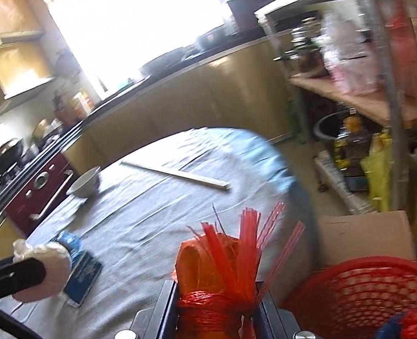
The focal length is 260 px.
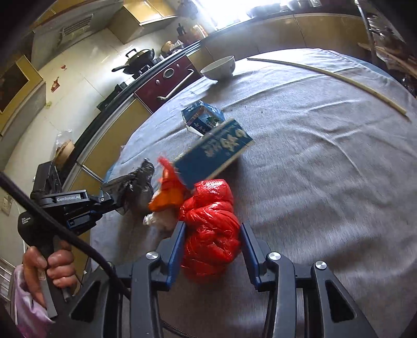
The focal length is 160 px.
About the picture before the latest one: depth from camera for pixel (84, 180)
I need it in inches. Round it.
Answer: From where the picture was taken, pixel (84, 180) is about 30 inches away.
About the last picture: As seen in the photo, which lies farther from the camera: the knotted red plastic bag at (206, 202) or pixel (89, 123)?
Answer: Between pixel (89, 123) and the knotted red plastic bag at (206, 202), the one that lies farther from the camera is pixel (89, 123).
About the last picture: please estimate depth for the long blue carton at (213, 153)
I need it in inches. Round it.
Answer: The camera is separated from the long blue carton at (213, 153) by 6 inches.
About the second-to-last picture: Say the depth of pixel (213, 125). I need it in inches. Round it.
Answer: The camera's distance to pixel (213, 125) comes out to 66 inches.
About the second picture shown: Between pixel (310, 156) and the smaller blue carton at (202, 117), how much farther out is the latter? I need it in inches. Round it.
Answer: The difference in camera distance, the smaller blue carton at (202, 117) minus pixel (310, 156), is 3 inches.
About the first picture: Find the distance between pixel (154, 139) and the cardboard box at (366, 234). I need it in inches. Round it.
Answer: Measured point to point, pixel (154, 139) and the cardboard box at (366, 234) are 58 inches apart.
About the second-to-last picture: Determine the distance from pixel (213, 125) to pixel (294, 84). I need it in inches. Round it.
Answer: Measured in 3D, the distance from pixel (213, 125) to pixel (294, 84) is 30 inches.
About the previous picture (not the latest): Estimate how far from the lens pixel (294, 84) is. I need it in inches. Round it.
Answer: From the lens, pixel (294, 84) is about 40 inches away.
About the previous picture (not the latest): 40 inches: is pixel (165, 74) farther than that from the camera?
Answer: Yep
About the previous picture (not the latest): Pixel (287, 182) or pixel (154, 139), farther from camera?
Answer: Comparing how far pixel (287, 182) and pixel (154, 139) are from the camera, the farther is pixel (154, 139).
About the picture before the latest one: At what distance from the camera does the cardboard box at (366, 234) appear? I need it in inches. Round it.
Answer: The distance from the camera to the cardboard box at (366, 234) is 17 inches.
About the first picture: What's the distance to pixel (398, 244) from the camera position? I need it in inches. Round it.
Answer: The camera is separated from pixel (398, 244) by 15 inches.
